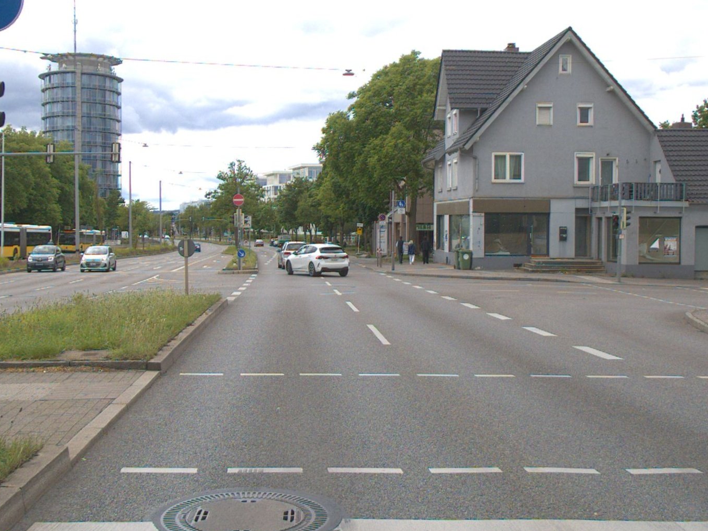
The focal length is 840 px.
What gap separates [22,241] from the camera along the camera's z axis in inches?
2971

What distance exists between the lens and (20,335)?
10.7m

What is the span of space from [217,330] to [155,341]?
359cm

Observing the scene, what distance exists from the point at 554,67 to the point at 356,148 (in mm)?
19311

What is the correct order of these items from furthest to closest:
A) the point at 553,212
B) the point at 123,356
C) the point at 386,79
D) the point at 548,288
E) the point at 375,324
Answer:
the point at 386,79
the point at 553,212
the point at 548,288
the point at 375,324
the point at 123,356

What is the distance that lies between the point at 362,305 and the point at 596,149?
91.0 ft

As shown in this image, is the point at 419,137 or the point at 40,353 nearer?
the point at 40,353

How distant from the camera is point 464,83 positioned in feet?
156

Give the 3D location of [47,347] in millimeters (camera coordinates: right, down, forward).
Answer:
(-3642, 929, 9869)

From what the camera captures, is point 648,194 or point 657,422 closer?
point 657,422

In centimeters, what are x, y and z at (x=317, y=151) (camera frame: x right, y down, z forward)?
(-272, -817, 6312)

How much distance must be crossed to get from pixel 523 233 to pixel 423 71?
18291 millimetres

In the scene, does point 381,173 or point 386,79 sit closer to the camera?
point 381,173

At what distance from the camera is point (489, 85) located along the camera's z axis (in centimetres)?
4770

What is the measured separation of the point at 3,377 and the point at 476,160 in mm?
36896

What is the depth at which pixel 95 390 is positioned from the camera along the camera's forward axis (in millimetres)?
8354

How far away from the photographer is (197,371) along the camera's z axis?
10018mm

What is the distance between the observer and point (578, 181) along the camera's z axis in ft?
147

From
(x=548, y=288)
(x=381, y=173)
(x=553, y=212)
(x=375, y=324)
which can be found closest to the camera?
(x=375, y=324)

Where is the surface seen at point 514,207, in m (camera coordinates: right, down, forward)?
(8.37, -2.89, 44.21)

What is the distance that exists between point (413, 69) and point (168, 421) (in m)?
57.0

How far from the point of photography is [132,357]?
9824 millimetres

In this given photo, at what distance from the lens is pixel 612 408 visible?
26.8 feet
